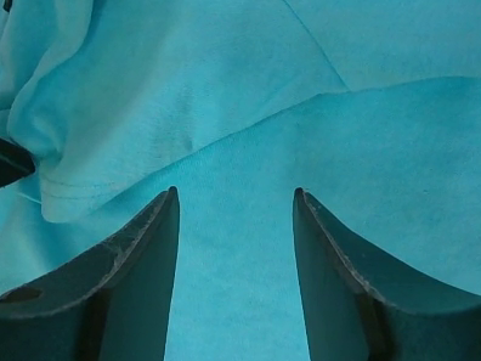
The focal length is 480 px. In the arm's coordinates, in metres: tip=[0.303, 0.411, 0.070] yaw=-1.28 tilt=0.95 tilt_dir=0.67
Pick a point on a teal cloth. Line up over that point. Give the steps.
Teal cloth: pixel (386, 29)
Spot straight below the gripper: (294, 185)
Error right in the picture ≈ 0.039 m
Error up in the picture ≈ 0.058 m
Picture right, in the arm's axes = (cos(yaw), sin(yaw)) = (cos(-1.28), sin(-1.28)) = (0.287, -0.958)
Picture up, in the arm's axes = (-sin(yaw), cos(yaw)) = (0.958, 0.287)
Move = error right × picture right + error up × picture up = 0.039 × (0.287, -0.958) + 0.058 × (0.958, 0.287) = (0.067, -0.021) m
New position = tip + move = (0.303, 0.411) + (0.067, -0.021) = (0.370, 0.390) m
Length of the move = √(0.067² + (-0.021)²) = 0.070 m
Already lined up (within 0.02 m)? 0.070 ≥ 0.02, so no
